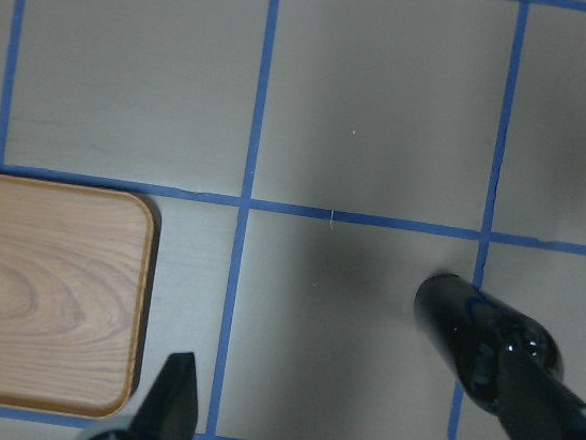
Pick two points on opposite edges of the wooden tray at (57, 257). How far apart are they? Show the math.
Physical size ≈ 22.3 cm
Opposite edges: (31, 407), (61, 185)
Size in pixels = √((61 - 31)² + (407 - 185)²) = 224 px
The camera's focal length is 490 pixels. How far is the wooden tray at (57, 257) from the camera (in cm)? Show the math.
Distance from the camera = focal length · physical size / size in pixels = 490 · 22.3 / 224 = 48.8 cm
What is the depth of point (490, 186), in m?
0.49
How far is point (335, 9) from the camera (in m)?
0.48
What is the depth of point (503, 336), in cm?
33.5
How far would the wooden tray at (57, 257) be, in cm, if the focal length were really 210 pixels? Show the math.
Distance from the camera = focal length · physical size / size in pixels = 210 · 22.3 / 224 = 20.9 cm
